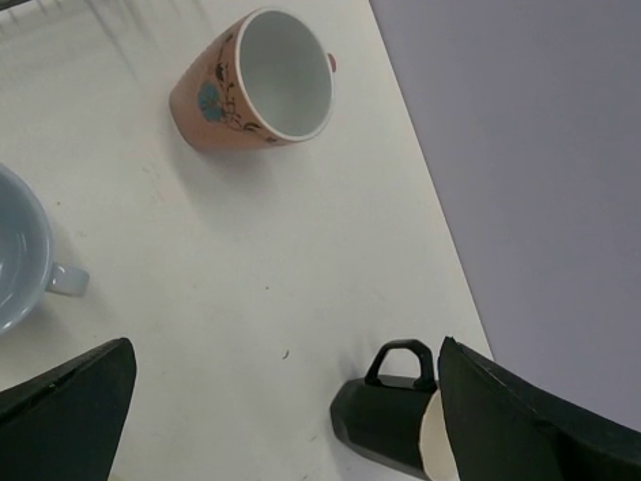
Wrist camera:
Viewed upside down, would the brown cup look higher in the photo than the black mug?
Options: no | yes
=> no
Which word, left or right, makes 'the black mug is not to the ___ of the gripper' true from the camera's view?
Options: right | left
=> left
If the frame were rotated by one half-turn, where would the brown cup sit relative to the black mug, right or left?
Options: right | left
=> right
